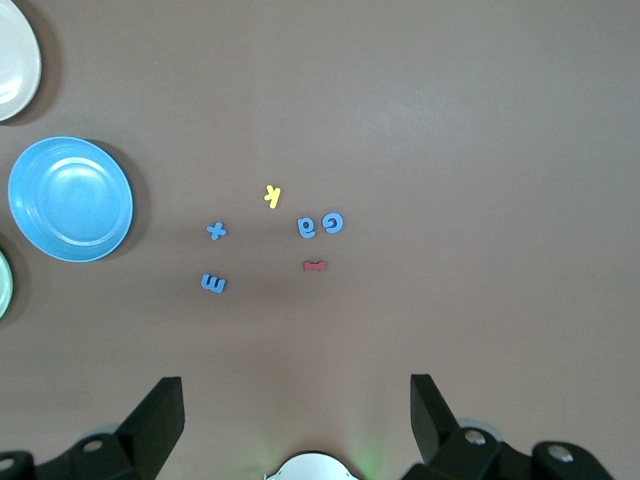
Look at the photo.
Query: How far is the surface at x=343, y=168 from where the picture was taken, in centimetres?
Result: 60.7 cm.
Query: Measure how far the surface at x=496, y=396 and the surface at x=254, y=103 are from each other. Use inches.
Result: 25.3 in.
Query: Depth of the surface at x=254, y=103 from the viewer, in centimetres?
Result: 59.1 cm.
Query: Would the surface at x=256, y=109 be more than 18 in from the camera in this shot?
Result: Yes.
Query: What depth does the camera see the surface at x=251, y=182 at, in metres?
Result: 0.616 m.
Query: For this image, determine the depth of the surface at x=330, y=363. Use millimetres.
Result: 675 mm.
